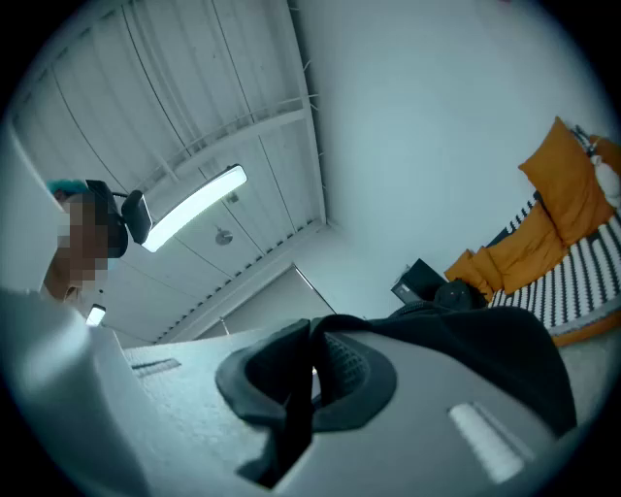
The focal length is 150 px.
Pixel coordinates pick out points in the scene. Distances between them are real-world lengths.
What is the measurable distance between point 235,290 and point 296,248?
1.68m

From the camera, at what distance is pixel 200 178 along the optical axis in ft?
4.91

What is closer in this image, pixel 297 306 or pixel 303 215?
pixel 297 306

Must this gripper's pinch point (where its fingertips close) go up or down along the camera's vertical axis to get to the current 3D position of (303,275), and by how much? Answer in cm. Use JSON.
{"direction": "down", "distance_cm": 52.9}

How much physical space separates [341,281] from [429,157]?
7.707 feet

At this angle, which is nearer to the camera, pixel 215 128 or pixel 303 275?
pixel 215 128

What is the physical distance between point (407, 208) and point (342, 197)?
1.24m

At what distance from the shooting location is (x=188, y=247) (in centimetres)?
191.4

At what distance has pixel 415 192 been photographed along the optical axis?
1.40 meters

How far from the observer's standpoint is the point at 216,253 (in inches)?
92.61

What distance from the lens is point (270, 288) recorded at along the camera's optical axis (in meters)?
3.15

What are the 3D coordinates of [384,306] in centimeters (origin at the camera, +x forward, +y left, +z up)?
(232.3, -130.7, -104.6)

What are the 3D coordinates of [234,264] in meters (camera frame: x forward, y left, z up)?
(2.780, 1.564, -0.355)

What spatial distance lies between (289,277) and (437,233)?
9.191 ft

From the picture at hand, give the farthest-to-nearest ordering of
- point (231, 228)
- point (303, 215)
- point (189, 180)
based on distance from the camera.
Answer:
point (303, 215), point (231, 228), point (189, 180)

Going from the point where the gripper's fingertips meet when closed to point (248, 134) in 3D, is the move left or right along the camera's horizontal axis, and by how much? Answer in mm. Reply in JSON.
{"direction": "left", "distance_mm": 715}

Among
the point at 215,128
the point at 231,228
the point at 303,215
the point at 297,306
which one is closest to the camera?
the point at 215,128

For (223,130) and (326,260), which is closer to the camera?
(223,130)

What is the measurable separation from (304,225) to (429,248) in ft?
8.40

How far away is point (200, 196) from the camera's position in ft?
4.27

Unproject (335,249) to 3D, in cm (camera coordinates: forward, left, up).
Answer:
(313.5, -53.0, -6.0)

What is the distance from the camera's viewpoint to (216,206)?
6.163 feet

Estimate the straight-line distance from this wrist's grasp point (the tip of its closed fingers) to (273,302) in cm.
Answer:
318.6

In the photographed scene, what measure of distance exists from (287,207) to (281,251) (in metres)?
1.02

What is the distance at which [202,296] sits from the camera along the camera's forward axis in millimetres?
2671

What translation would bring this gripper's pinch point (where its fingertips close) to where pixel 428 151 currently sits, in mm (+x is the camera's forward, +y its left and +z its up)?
(899, -1113, 950)

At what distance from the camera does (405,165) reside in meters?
1.30
